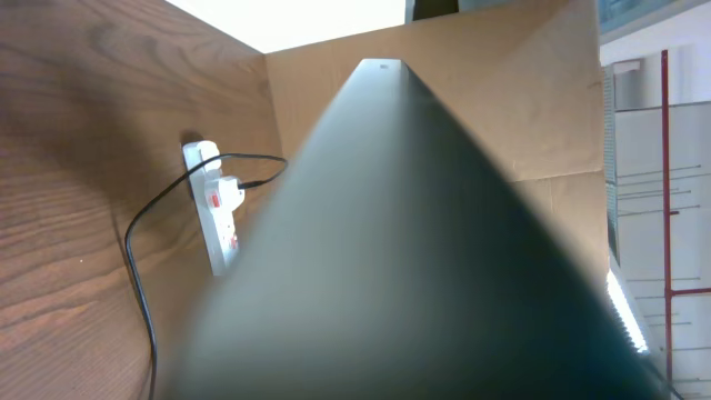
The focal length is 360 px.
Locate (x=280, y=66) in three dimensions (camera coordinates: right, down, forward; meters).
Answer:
(-0.196, -0.338, 0.906)

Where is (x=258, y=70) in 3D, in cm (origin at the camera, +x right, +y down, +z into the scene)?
(-23.6, -30.6, 84.9)

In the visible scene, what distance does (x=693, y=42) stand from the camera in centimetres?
245.1

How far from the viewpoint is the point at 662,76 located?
2.614m

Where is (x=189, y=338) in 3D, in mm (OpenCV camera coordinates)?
(-222, 181, 471)

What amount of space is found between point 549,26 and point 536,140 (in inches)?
9.76

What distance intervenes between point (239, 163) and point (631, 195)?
10.612 ft

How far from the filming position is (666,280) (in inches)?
113.57

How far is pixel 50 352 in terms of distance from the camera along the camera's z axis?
0.296 metres

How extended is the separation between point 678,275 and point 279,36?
3535 mm

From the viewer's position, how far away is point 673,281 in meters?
2.862

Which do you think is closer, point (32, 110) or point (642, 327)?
point (32, 110)

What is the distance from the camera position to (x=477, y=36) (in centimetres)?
80.8

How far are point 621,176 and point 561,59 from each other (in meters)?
2.635

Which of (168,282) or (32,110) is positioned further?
(168,282)

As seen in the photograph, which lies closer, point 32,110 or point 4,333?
point 4,333

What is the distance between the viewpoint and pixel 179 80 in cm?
52.6

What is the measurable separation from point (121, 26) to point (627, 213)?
3.483 m

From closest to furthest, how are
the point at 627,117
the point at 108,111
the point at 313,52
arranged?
the point at 108,111, the point at 313,52, the point at 627,117

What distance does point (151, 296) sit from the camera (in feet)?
1.367

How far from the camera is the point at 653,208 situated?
2827mm

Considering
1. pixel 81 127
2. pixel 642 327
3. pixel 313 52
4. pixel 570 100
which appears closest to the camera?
pixel 81 127

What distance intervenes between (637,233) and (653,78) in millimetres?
1201
